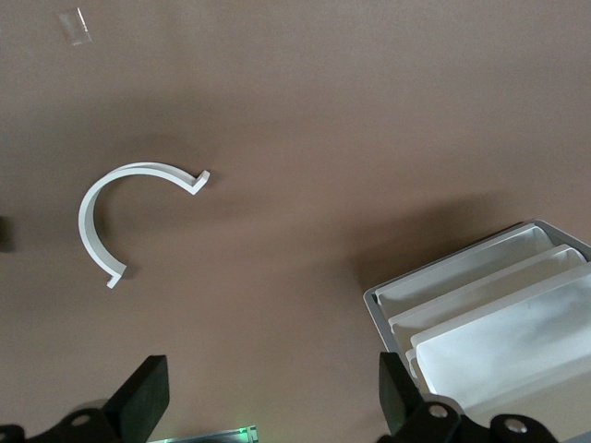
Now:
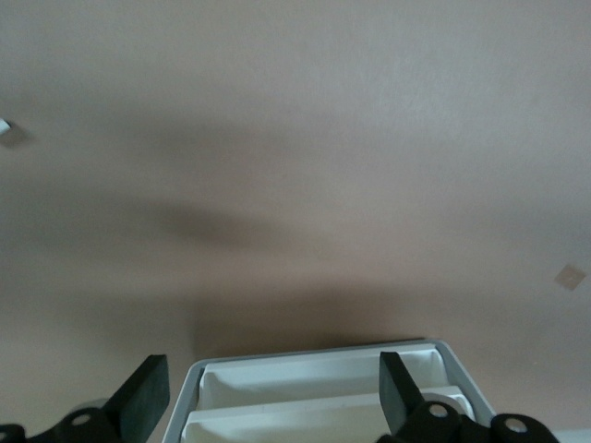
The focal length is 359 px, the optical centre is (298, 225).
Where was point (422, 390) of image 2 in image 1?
[535, 256]
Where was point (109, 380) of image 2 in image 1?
[306, 325]
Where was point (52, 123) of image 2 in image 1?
[233, 161]
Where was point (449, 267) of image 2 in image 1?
[530, 163]
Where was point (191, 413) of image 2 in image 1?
[389, 319]
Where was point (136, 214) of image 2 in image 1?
[301, 204]
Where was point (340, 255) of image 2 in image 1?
[448, 182]
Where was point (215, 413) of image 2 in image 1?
[403, 315]
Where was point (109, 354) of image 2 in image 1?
[303, 307]
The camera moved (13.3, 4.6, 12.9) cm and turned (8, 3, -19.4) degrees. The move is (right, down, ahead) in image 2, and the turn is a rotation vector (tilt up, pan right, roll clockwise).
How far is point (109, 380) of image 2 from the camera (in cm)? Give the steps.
Match in image 1: (306, 325)
Lens distortion: small
With the camera's turn undone = (306, 325) rotated by (-8, -3, 19.4) degrees = (243, 374)
Parallax in x = 243 - 109 = 134 px
Pixels from centre = 243 - 298 = -55 px
Depth = (focal length · move right - pixels from centre · move ahead) / parallax = (359 · 13.3 - (-55) · 12.9) / 134 = (4774.7 - (-709.5)) / 134 = 5484.2 / 134 = 40.9 cm
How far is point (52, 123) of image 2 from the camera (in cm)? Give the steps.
Match in image 1: (233, 161)
Lens distortion: small
With the camera's turn undone = (233, 161) rotated by (-8, -3, 19.4) degrees = (232, 190)
Parallax in x = 232 - 52 = 180 px
Pixels from centre = 232 - 298 = -66 px
Depth = (focal length · move right - pixels from centre · move ahead) / parallax = (359 · 13.3 - (-66) · 12.9) / 180 = (4774.7 - (-851.4)) / 180 = 5626.1 / 180 = 31.3 cm
